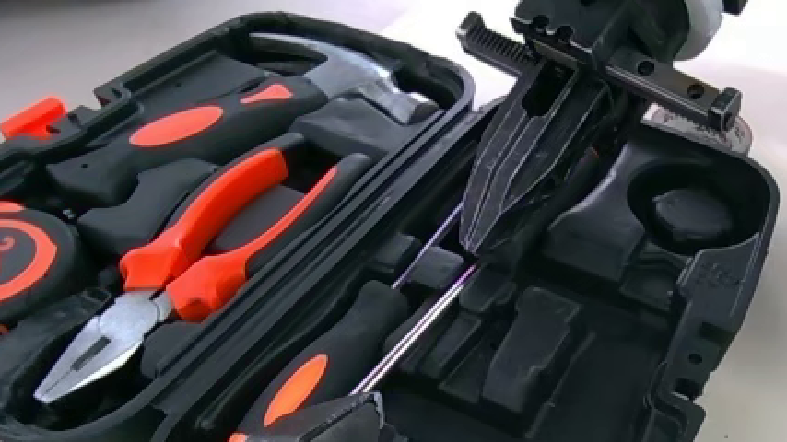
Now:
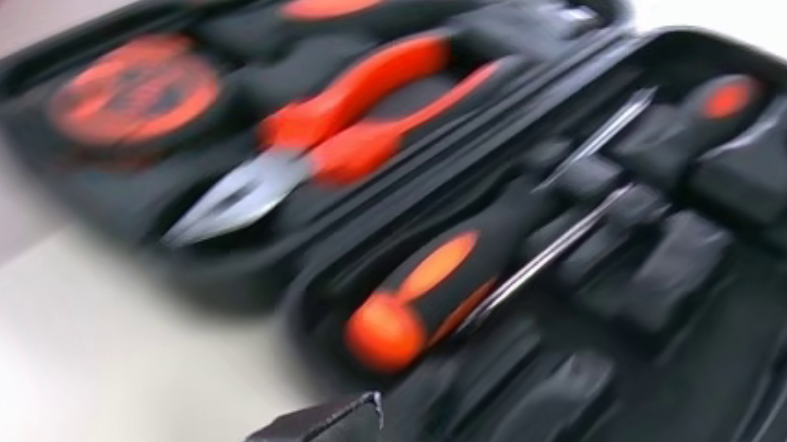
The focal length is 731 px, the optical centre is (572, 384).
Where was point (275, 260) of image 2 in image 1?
[138, 410]
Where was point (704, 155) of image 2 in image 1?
[550, 223]
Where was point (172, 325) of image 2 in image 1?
out of view
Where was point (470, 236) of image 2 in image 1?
[327, 349]
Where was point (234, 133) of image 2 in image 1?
[82, 287]
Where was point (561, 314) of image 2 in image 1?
[426, 411]
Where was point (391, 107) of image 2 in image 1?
[242, 228]
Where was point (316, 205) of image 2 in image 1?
[174, 345]
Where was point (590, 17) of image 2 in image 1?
[429, 98]
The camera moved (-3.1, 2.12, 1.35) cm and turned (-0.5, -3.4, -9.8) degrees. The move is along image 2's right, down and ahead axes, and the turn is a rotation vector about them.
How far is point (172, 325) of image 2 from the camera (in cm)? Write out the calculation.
In image 1: out of view, so can't triangulate
Estimated depth ≈ 22.5 cm
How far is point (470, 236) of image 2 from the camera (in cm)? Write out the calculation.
In image 1: (327, 349)
Lens distortion: small
Corrected for the turn = (327, 349) rotated by (0.5, 3.4, 9.8) degrees = (384, 306)
Shift in x = 384 - 470 = -86 px
Pixels from centre = 384 - 572 = -188 px
Depth = (focal length * move right - pixels from centre * move ahead) / shift = (731 * (-3.1) - (-188) * 1.35) / (-86) = (-2266.1 - (-253.8)) / (-86) = -2012.3 / (-86) = 23.4 cm
